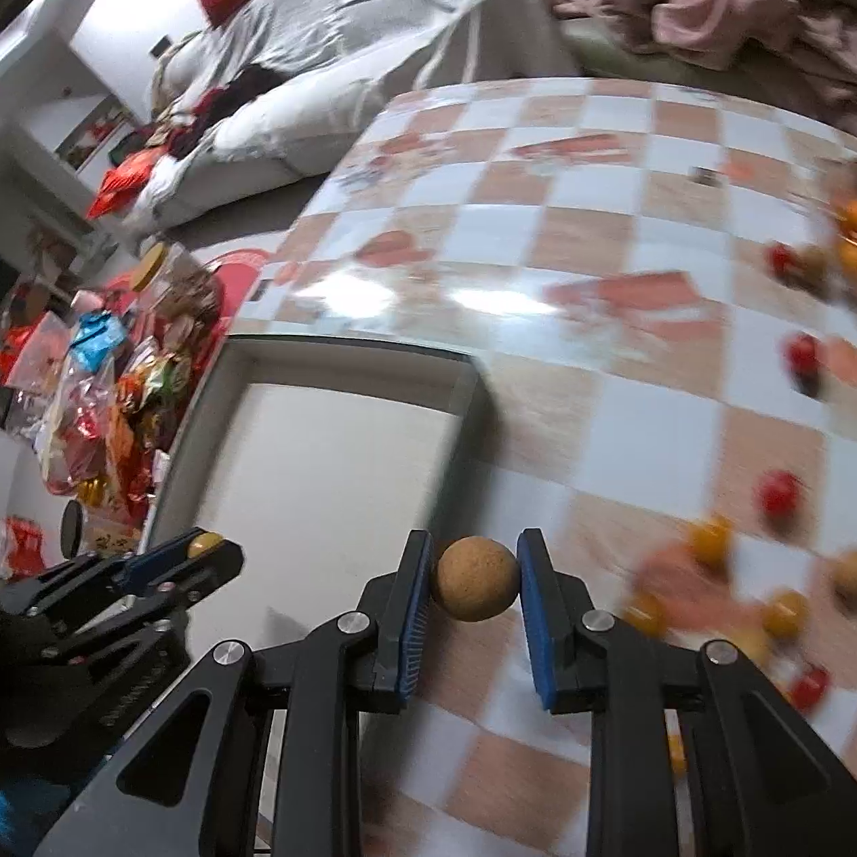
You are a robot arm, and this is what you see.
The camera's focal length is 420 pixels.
The width of the tan round fruit at 476,573 is 2.3 cm.
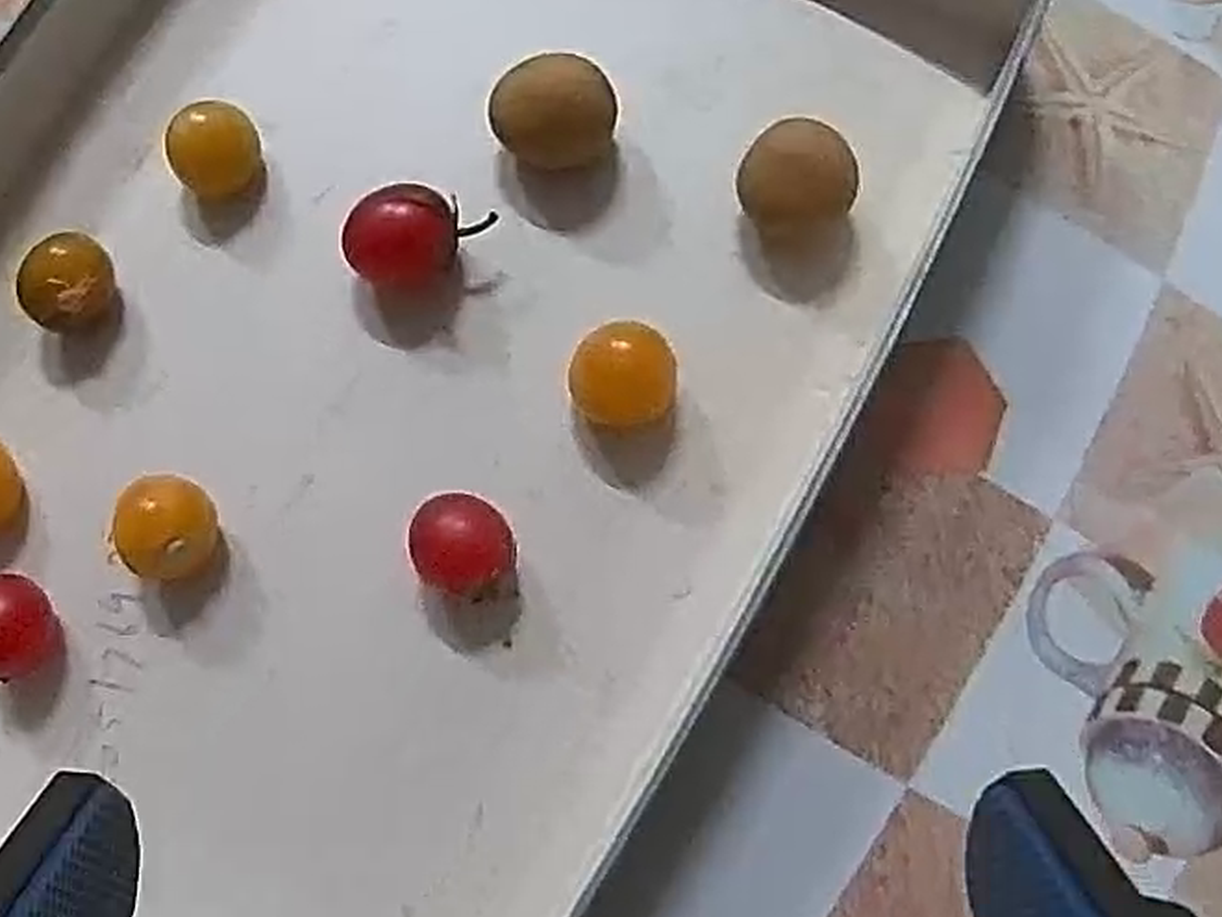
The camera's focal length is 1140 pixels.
The width of the kiwi at 550,113 is 2.7 cm.
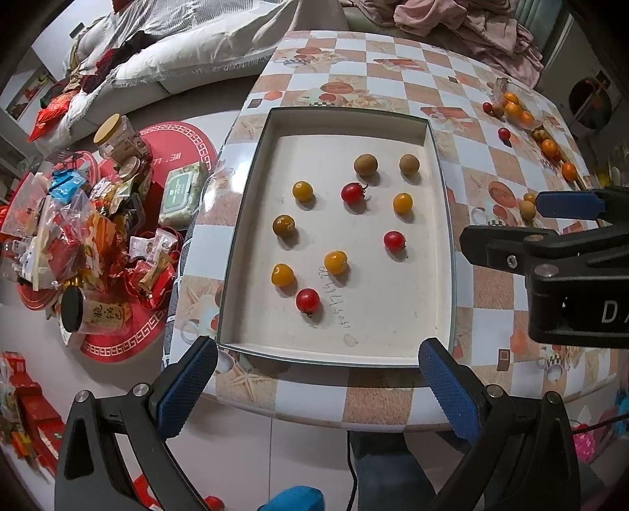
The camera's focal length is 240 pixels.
The width of the red cherry tomato at 306,300 is 2.1 cm.
